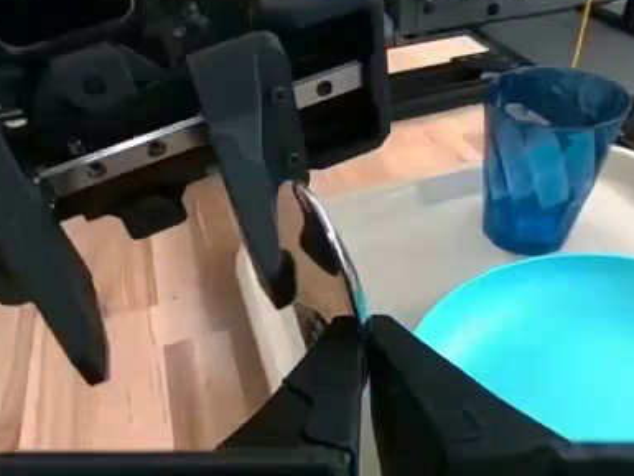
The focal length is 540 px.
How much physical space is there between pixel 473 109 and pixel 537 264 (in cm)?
27.2

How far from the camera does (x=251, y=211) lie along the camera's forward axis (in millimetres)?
132

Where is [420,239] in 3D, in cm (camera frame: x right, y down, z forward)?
(8.1, 0.1, 41.6)

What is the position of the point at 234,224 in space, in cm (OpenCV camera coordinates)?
(-6.8, -1.1, 44.5)

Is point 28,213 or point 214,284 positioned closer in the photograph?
point 28,213

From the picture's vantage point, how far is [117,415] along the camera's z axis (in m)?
0.314

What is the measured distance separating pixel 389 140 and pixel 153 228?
38.4 centimetres

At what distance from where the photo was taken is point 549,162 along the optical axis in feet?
1.136

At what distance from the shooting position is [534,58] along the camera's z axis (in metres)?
2.745

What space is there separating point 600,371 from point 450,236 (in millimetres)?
149

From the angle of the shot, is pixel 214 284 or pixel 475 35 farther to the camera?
pixel 475 35

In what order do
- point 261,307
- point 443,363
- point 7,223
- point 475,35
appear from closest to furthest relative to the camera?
point 443,363 < point 7,223 < point 261,307 < point 475,35

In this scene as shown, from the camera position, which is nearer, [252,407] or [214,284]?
[252,407]

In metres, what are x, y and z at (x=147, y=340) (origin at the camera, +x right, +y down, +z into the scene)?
(-0.114, 0.068, 0.356)

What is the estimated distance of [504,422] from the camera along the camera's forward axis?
0.207ft

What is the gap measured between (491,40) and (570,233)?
2.881 m

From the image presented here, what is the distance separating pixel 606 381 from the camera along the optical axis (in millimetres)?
300

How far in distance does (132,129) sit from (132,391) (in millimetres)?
221

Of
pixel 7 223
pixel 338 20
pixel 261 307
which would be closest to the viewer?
pixel 7 223

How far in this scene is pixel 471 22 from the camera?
124.70 inches

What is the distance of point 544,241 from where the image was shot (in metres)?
0.389

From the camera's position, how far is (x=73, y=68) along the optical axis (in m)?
0.152

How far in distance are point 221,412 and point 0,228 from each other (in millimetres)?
203
